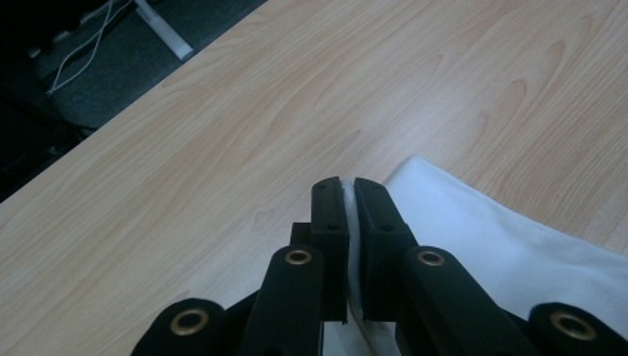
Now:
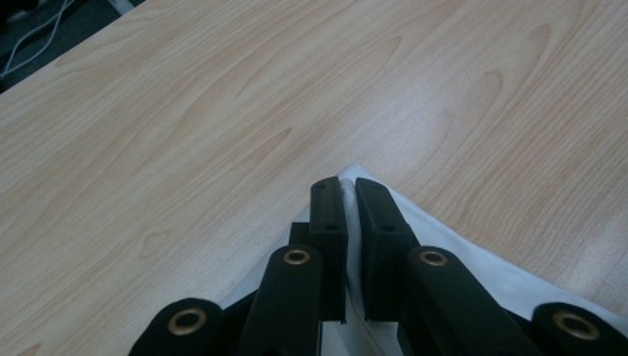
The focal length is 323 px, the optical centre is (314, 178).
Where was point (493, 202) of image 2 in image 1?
[523, 180]
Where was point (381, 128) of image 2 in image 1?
[431, 127]
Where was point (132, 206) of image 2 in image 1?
[242, 192]
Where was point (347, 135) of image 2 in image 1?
[405, 134]
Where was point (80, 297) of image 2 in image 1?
[212, 258]
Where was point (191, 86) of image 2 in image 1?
[276, 99]
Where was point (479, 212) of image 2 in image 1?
[512, 188]
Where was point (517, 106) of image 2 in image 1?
[539, 107]
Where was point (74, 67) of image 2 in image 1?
[177, 87]
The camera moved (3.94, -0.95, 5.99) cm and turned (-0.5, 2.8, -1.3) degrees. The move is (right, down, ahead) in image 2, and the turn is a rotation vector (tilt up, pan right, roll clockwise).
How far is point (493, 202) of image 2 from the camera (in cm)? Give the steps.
Match in image 1: (523, 180)
Lens distortion: small
Corrected for the turn = (523, 180) rotated by (0.5, -2.8, 1.3) degrees = (501, 182)
Parallax in y = 182 − 202 = -20 px
Pixels from centre = 182 − 178 = 4 px
Depth = (focal length × move down − pixels from centre × move ahead) / parallax = (323 × (-0.95) − 4 × 5.99) / (-20) = (-306.85 − 23.96) / (-20) = -330.81 / (-20) = 16.5 cm
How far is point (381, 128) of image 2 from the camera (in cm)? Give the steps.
Match in image 1: (431, 127)
Lens distortion: small
Corrected for the turn = (431, 127) rotated by (0.5, -2.8, 1.3) degrees = (415, 127)
Parallax in x = 415 − 381 = 34 px
Pixels from centre = 415 − 314 = 101 px
Depth = (focal length × move right − pixels from centre × move ahead) / parallax = (323 × 3.94 − 101 × 5.99) / 34 = (1272.62 − 604.99) / 34 = 667.63 / 34 = 19.6 cm
